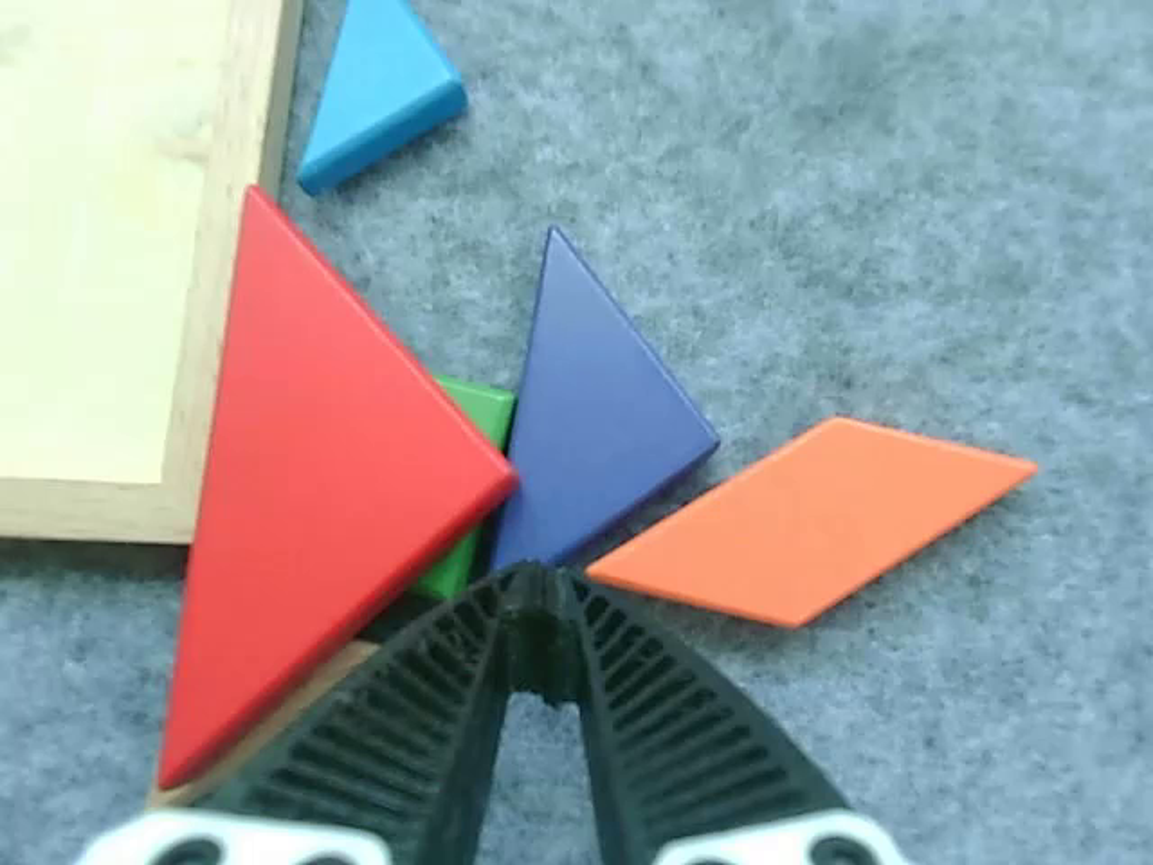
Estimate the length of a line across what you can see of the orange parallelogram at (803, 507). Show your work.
Physical size ≈ 2.6 cm
Opposite edges: (771, 455), (855, 589)
Apparent size = √((855 − 771)² + (589 − 455)²) = 158 px
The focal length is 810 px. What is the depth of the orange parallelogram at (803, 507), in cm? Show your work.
Distance from the camera = focal length × physical size ÷ apparent size = 810 × 2.6 ÷ 158 = 13.3 cm
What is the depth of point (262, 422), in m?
0.130
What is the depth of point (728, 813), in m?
0.080
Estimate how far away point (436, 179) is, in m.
0.153
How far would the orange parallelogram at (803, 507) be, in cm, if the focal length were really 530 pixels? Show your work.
Distance from the camera = focal length × physical size ÷ apparent size = 530 × 2.6 ÷ 158 = 8.7 cm
